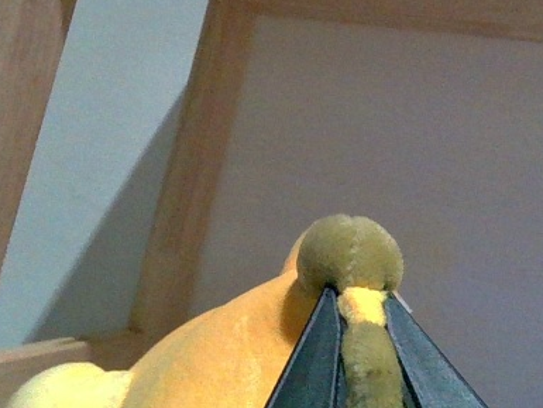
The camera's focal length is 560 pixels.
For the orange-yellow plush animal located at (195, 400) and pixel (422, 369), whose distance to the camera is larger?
the orange-yellow plush animal located at (195, 400)
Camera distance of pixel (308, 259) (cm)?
10.6 centimeters
